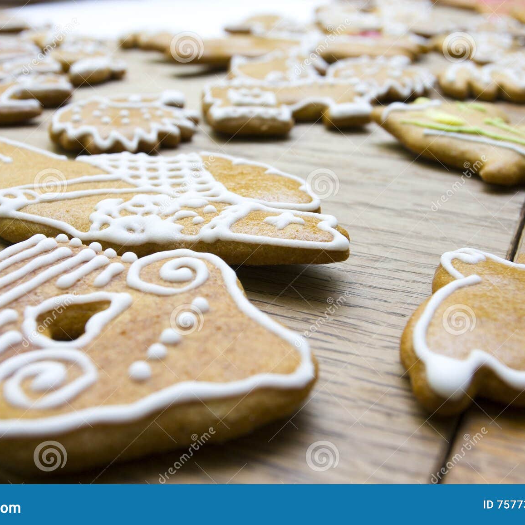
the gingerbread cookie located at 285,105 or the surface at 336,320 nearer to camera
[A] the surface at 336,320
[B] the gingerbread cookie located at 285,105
[A]
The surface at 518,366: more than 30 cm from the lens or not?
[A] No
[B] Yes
[A]
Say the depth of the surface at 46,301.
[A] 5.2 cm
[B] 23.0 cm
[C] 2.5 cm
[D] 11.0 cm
[B]
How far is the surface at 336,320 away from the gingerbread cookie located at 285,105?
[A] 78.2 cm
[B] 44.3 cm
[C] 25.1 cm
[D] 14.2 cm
[D]
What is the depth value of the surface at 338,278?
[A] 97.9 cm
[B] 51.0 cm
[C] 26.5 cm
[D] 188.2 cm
[C]
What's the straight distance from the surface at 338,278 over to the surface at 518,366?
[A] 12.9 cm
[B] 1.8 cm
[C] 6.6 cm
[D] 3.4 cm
[C]
